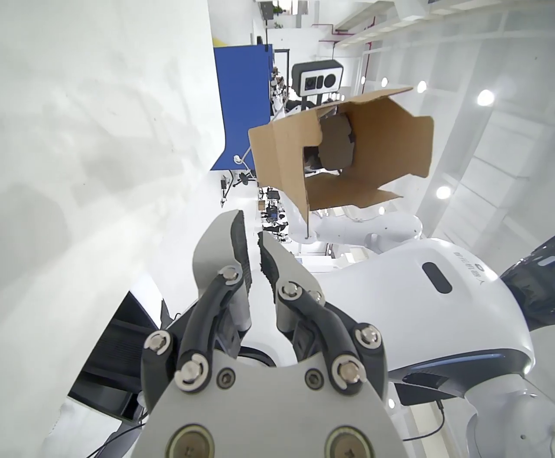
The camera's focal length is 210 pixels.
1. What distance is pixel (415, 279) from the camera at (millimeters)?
378
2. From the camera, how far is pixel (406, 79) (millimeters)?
5441
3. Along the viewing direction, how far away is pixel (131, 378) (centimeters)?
56.3
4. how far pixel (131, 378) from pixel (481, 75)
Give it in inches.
256.2
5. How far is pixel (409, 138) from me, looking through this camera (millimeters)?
142
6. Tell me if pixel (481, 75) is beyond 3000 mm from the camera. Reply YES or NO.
YES
